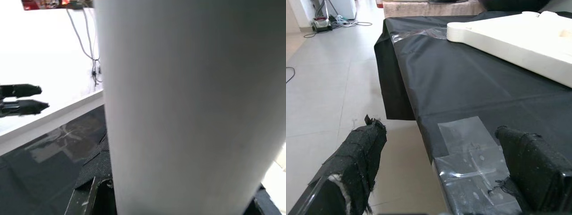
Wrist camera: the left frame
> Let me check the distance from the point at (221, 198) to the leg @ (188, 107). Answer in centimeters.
Around 3.2 cm.
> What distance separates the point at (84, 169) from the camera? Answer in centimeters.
Around 6.8 cm.
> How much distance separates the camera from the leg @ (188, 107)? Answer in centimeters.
Around 4.2 cm.
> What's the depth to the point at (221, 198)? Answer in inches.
Around 2.1 in.
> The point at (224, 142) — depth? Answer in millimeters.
Around 45 mm.
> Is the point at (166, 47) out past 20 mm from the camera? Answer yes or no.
Yes.
